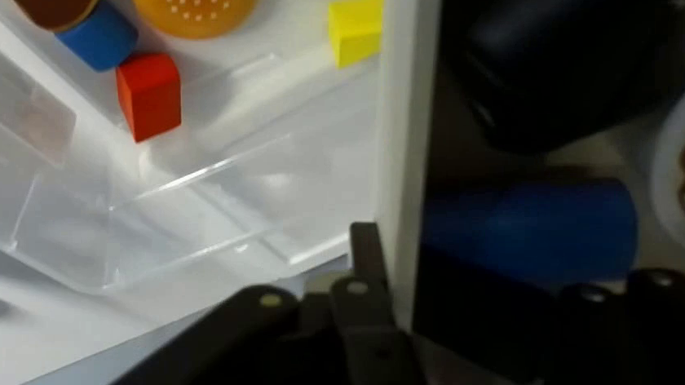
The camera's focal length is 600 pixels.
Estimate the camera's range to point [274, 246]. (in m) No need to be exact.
I'd say 0.51 m.
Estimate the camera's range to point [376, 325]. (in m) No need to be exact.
I'd say 0.11 m.
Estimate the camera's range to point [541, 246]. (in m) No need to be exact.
I'd say 0.16 m.
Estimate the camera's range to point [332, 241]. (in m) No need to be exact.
I'd say 0.52 m.
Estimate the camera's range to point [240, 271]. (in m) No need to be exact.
I'd say 0.54 m.
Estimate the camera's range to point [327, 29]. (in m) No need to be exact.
I'd say 0.35 m.
